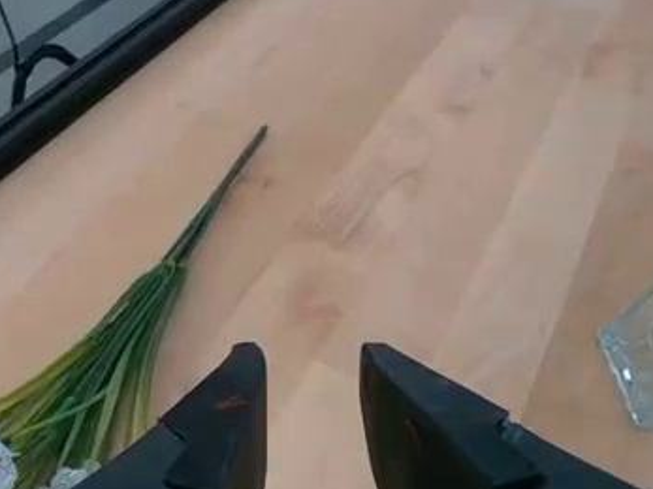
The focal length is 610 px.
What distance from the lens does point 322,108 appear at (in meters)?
0.413

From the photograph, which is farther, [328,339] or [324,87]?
[324,87]

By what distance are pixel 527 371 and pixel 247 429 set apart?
255 mm

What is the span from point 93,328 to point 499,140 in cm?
27.8

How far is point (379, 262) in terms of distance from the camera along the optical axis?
33.6 cm

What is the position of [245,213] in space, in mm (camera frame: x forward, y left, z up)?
(347, 47, 17)

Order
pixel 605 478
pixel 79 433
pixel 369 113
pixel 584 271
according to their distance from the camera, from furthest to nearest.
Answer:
pixel 369 113 → pixel 584 271 → pixel 79 433 → pixel 605 478

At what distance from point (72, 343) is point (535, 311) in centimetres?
23.4

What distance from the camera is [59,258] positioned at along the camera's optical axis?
1.024 ft

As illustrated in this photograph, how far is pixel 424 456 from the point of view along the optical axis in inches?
3.09

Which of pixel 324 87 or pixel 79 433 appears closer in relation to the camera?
pixel 79 433

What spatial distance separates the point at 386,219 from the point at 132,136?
16.6cm

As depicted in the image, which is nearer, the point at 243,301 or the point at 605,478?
the point at 605,478

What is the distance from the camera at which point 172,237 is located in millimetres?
329

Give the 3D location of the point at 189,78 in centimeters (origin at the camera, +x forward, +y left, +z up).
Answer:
(41.9, 9.6, 11.5)

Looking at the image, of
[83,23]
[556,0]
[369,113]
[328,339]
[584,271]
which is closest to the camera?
[328,339]

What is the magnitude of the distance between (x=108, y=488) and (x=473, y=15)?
1.671 feet

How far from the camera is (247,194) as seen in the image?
357 millimetres

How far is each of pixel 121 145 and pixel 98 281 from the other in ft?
0.340

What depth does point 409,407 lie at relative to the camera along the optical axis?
3.27 inches

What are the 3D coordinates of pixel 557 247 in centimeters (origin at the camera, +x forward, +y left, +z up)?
(35.8, -12.8, -0.2)

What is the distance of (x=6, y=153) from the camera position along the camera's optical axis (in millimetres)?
342

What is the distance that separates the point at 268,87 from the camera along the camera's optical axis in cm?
42.2
